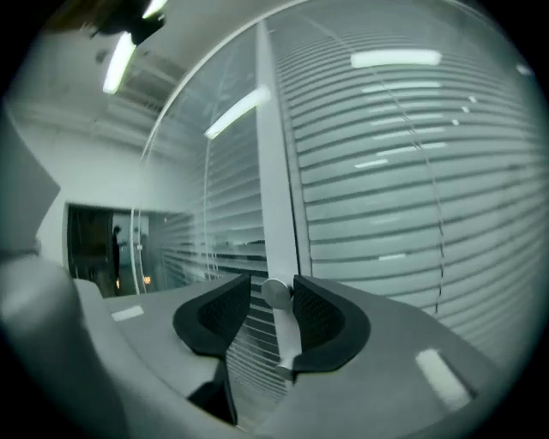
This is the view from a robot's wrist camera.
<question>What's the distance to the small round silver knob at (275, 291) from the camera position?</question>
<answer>11.1 cm</answer>
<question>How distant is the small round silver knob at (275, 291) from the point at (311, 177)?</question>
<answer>12.8 cm</answer>
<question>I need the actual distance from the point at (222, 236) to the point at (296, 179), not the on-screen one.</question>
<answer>15.3 cm</answer>
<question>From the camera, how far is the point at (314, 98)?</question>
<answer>14.4 cm</answer>
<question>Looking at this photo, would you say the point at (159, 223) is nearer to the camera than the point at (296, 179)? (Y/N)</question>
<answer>N</answer>
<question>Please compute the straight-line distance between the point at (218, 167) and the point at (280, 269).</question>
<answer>21.7 cm</answer>
